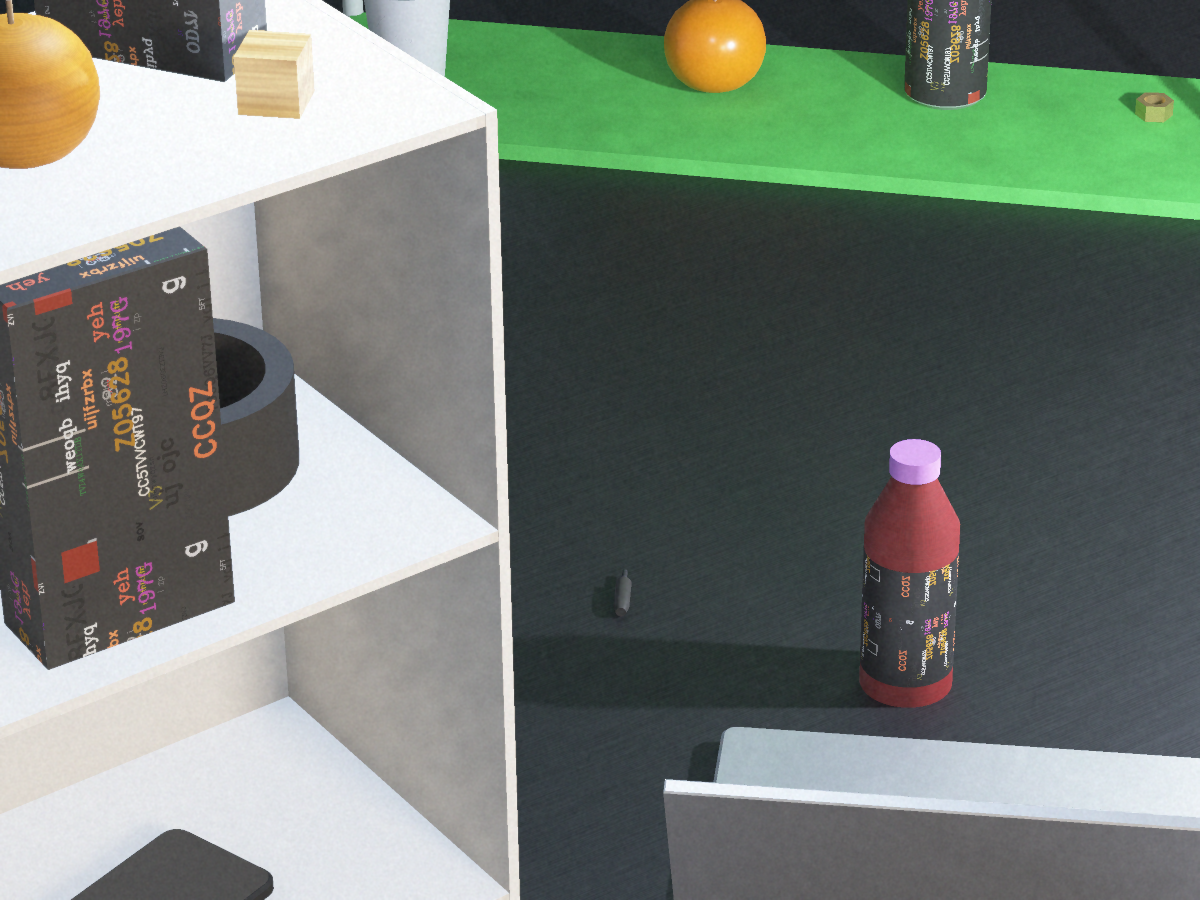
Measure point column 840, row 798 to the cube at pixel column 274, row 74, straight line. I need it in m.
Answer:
0.51 metres.
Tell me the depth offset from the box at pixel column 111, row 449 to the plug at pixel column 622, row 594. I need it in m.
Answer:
0.80 metres.
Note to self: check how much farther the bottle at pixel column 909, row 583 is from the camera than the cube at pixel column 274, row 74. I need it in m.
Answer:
0.66 metres.
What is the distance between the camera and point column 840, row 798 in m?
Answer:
1.74 metres.
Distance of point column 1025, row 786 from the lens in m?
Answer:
2.05 metres.
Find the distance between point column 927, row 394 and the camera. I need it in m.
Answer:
2.46 metres.
